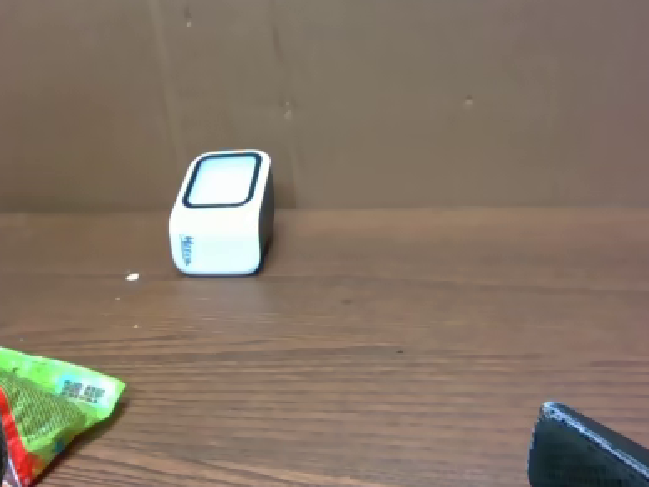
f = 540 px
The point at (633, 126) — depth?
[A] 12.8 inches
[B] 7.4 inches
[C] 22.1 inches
C
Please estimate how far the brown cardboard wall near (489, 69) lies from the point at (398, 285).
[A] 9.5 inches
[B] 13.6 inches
A
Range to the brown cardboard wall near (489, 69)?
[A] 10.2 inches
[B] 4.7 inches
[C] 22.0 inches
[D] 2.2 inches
C
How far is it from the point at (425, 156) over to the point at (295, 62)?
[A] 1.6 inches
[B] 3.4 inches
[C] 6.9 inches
C
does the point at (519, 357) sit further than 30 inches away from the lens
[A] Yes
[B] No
B
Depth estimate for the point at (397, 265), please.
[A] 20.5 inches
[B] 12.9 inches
A
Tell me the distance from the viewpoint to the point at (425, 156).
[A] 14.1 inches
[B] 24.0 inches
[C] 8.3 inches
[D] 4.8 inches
B
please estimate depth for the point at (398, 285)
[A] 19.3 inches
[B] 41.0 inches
A
